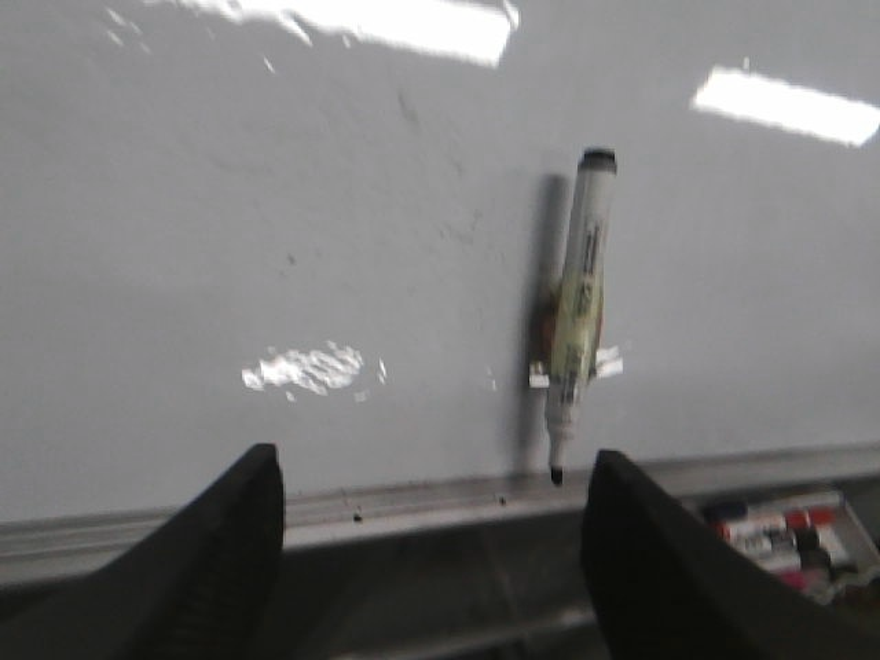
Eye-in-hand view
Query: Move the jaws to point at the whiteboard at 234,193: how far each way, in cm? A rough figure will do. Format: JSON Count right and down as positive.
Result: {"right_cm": -6, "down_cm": -3}
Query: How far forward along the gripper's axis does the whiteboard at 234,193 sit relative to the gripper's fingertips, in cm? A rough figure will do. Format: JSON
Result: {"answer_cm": 12}
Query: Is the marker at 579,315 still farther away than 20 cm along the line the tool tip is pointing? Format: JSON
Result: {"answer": false}
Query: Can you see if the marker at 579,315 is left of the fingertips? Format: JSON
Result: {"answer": false}
